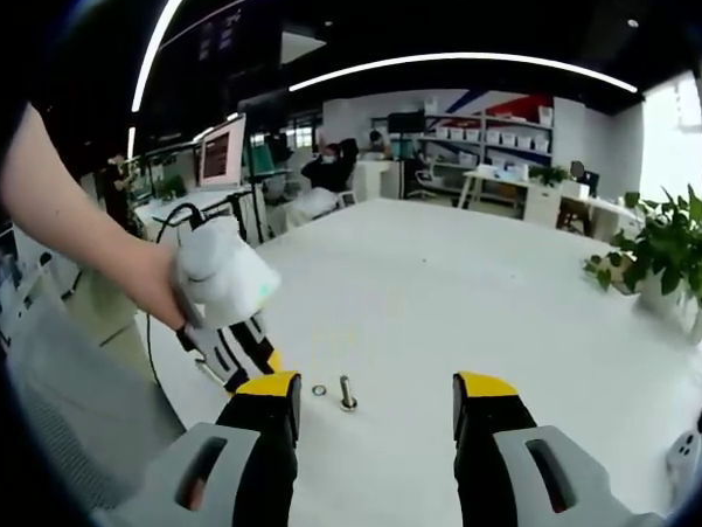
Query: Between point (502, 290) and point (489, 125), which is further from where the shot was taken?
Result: Point (489, 125)
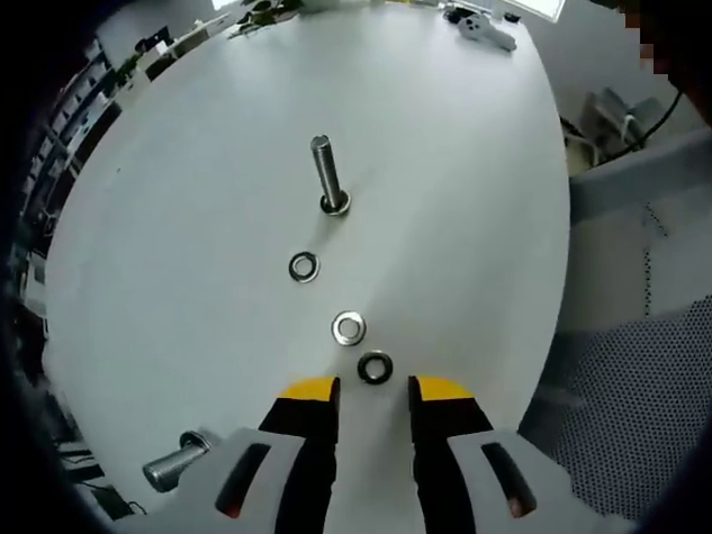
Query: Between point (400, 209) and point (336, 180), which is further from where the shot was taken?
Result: Point (400, 209)
